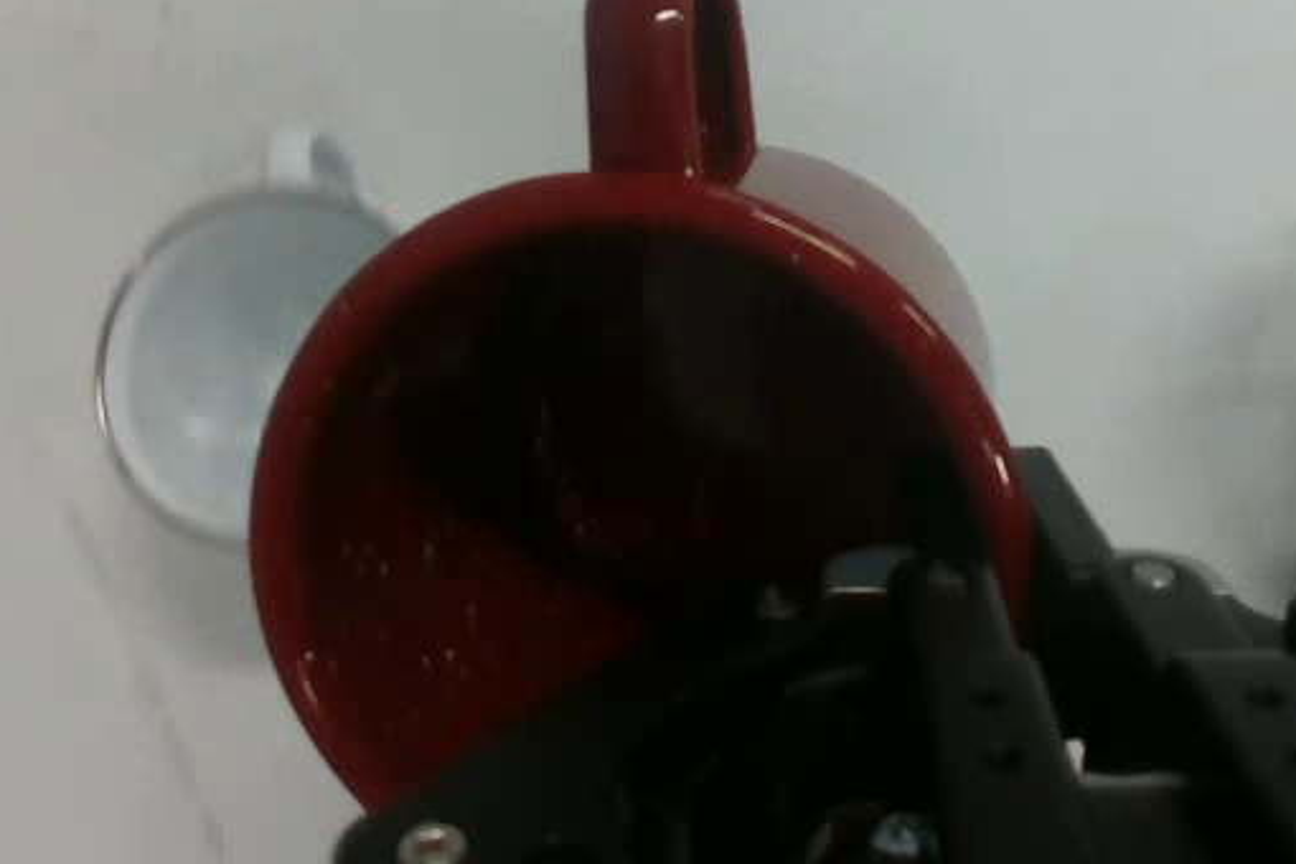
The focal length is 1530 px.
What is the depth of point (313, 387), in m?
0.170
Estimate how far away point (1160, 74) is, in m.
0.410
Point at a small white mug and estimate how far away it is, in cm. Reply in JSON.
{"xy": [204, 359], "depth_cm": 39.5}
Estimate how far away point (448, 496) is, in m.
0.211
